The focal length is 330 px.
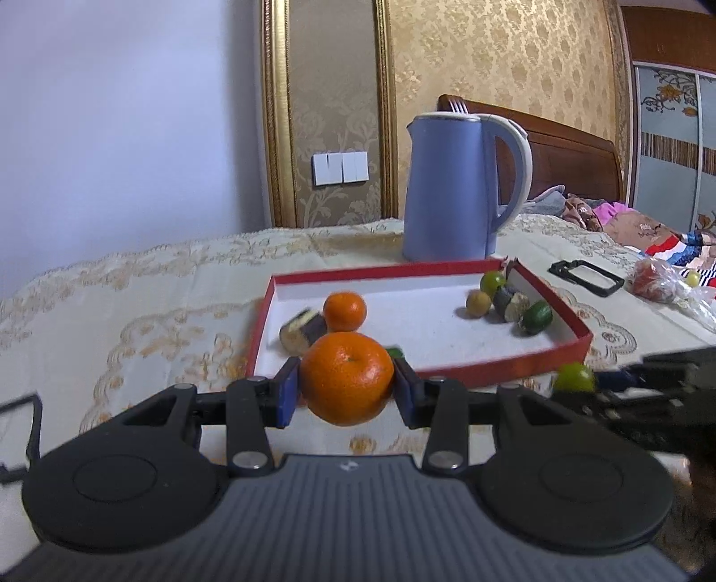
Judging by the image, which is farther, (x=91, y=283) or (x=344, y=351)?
(x=91, y=283)

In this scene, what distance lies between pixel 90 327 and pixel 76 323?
0.128 feet

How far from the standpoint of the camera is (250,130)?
87.5 centimetres

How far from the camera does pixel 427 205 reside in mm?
465

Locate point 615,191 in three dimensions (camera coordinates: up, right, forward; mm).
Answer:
(651, 1916, 1760)

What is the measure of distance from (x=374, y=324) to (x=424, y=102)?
100.0 centimetres

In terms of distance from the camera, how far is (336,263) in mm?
517

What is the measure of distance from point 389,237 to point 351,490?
1.967 ft

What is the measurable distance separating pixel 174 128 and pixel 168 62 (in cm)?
20.8

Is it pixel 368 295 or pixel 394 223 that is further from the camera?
pixel 394 223

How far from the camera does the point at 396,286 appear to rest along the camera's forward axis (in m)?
0.416

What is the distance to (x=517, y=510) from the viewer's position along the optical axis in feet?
0.134

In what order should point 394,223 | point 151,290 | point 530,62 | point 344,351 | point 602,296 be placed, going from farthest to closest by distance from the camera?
point 530,62
point 394,223
point 151,290
point 602,296
point 344,351

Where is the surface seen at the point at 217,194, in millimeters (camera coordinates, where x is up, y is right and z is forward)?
(258, -385, 904)

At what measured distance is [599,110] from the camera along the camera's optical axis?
1627mm

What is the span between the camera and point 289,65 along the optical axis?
30.41 inches

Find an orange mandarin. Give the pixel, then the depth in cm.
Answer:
[347,378], 12.7 cm

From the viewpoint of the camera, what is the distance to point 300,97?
0.821 m
